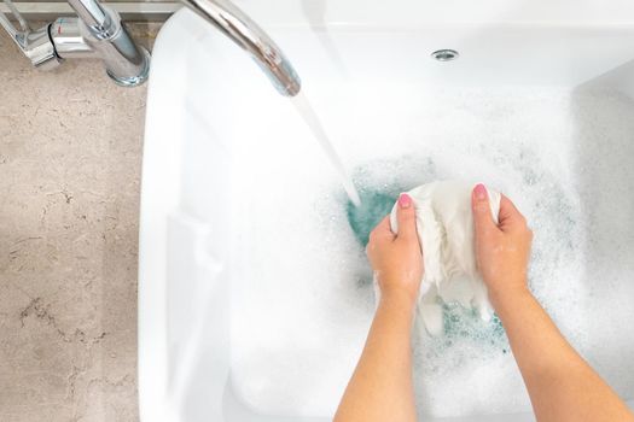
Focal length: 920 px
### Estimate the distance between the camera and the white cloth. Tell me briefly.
Maybe 4.0 feet.

